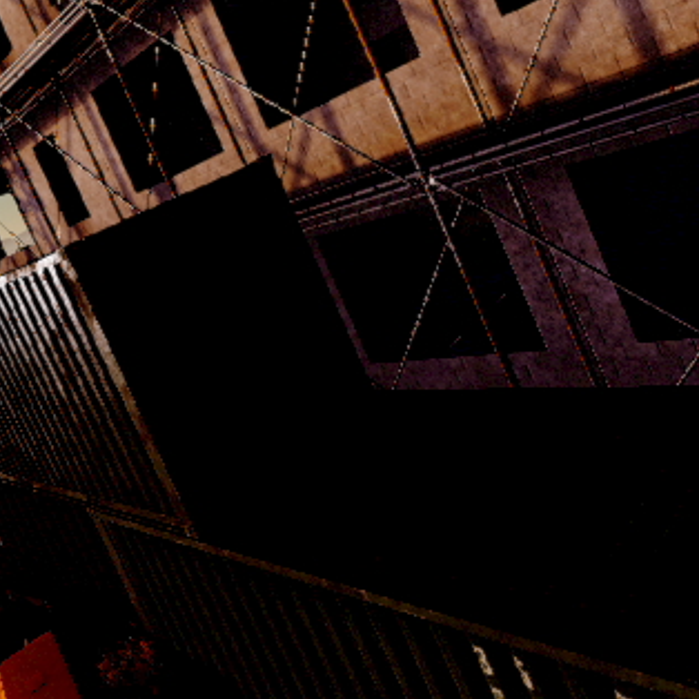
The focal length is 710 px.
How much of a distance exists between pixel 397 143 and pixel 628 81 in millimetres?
2957

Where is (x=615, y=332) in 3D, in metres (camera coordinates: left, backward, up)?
(-2.98, -9.12, 0.31)

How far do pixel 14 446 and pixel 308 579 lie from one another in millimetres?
5100

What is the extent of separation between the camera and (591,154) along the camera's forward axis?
8.14 meters

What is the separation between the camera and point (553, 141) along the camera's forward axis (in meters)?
6.46

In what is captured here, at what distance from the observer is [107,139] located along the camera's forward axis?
1294cm

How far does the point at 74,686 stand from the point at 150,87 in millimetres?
11243

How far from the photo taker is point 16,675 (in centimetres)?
778

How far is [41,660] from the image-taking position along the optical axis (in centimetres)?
789

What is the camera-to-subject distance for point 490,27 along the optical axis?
7.95 m

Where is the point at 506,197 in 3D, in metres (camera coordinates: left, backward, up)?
(-1.84, -8.95, 1.92)

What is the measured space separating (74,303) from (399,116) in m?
3.74

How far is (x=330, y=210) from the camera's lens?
8291mm

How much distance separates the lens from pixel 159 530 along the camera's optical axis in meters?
6.48

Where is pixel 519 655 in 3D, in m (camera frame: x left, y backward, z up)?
(-0.78, -4.09, -1.44)

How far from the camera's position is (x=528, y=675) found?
413 centimetres
